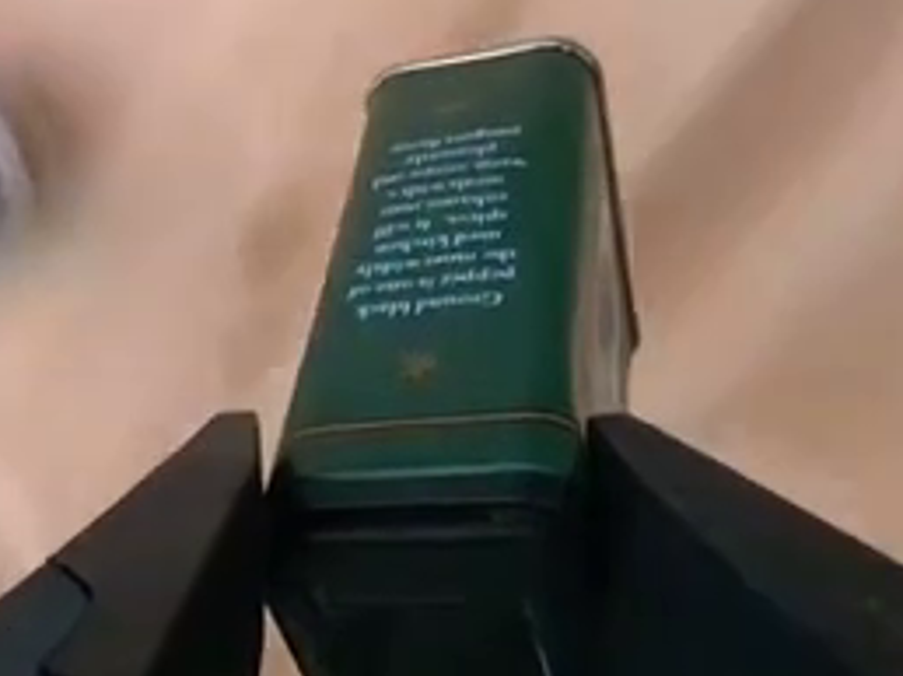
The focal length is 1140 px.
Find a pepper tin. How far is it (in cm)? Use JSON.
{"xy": [456, 306], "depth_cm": 10.8}
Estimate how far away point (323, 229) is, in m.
0.244
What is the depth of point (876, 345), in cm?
24.2
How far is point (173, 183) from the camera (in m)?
0.244
